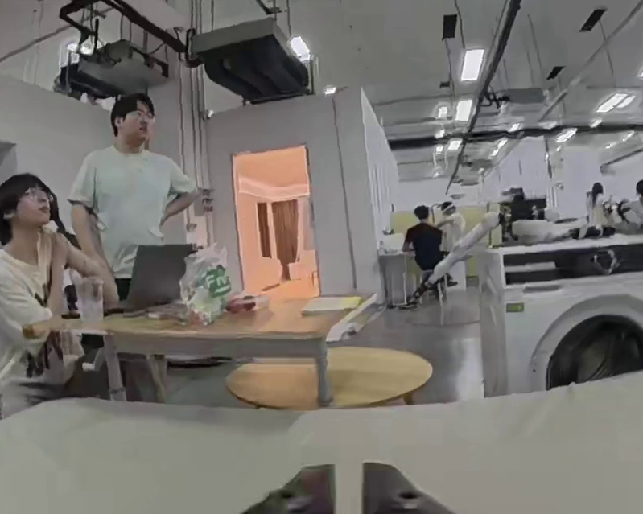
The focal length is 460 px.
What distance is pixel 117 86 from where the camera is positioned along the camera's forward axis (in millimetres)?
5540

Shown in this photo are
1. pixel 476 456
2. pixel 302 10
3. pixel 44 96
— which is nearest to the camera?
pixel 476 456

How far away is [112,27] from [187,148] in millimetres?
1921

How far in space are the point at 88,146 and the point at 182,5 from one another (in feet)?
7.380

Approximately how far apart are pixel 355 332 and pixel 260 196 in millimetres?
3098

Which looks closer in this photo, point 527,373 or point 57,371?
point 527,373

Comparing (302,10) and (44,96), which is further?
(302,10)

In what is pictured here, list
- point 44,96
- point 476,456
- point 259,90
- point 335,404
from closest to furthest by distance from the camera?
point 476,456 → point 335,404 → point 44,96 → point 259,90

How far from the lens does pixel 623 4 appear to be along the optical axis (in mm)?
6352

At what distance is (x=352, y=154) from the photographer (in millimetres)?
6159

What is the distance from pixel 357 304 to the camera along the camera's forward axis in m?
1.247

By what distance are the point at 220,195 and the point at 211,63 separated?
1.965 m

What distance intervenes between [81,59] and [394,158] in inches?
205.00

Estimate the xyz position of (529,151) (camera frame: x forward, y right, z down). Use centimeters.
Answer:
(723.3, 355.2, -183.2)

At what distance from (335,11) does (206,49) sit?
3.403 m

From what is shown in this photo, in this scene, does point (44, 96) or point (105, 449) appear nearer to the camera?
point (105, 449)

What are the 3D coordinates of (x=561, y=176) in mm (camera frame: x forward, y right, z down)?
(6948, 4011, -1373)

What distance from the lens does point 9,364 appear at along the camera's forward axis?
131.7 cm

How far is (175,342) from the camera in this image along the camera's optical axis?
1.074 metres

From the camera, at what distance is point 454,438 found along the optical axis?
0.693m

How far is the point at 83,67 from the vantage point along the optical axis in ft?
15.907

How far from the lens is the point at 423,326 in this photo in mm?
4695

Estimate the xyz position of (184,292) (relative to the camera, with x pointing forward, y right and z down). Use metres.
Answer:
(1.062, -0.327, 0.083)
